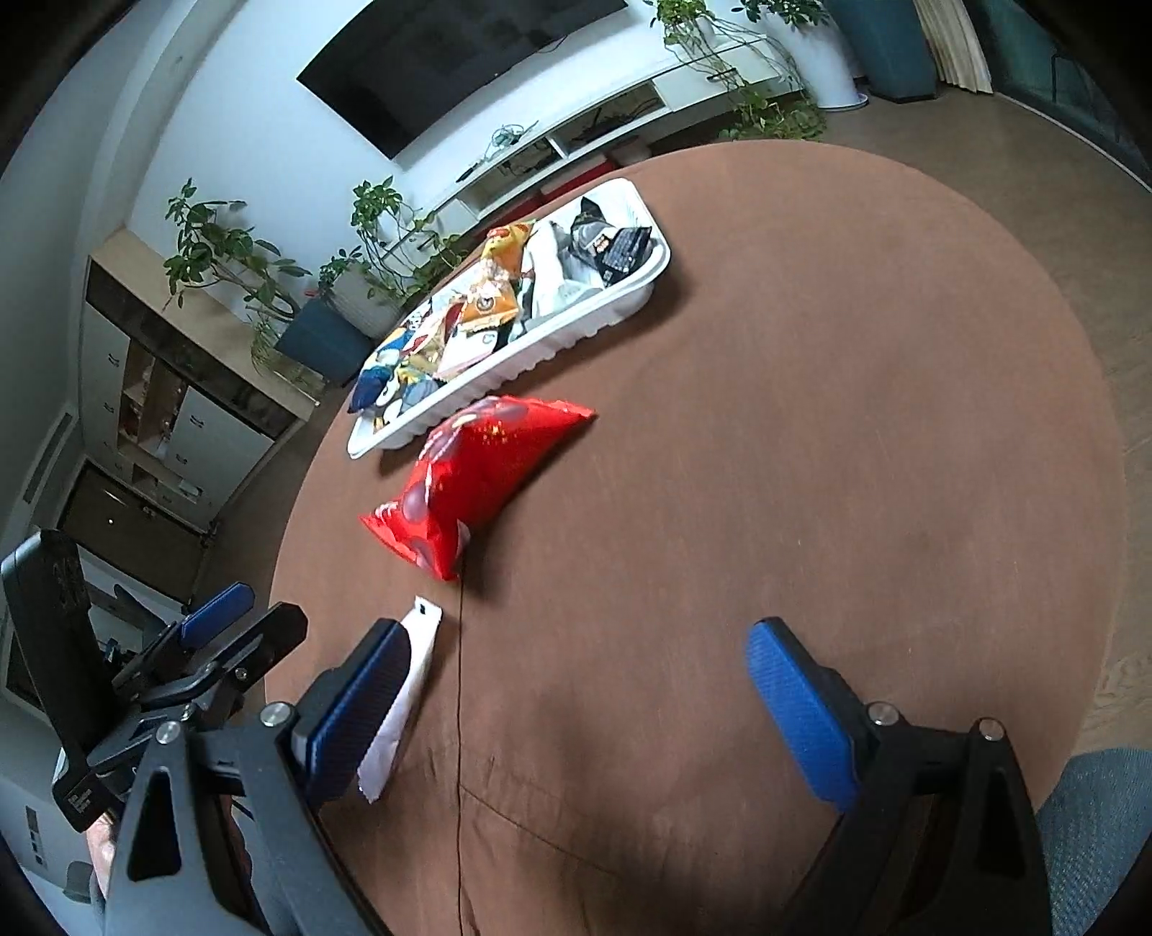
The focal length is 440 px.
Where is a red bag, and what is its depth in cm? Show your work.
Position in the image: (474, 483)
Edges: (398, 556), (536, 399)
Size in the image = √((536 - 398)² + (556 - 399)²) = 209 px
Physical size ≈ 10.0 cm
Depth = focal length · physical size / size in the image = 440 · 10.0 / 209 = 21.1 cm
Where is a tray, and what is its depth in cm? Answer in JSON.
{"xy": [546, 346], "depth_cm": 25.6}
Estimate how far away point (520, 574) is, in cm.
19.5
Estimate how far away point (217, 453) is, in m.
3.052
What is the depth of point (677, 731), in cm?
12.3
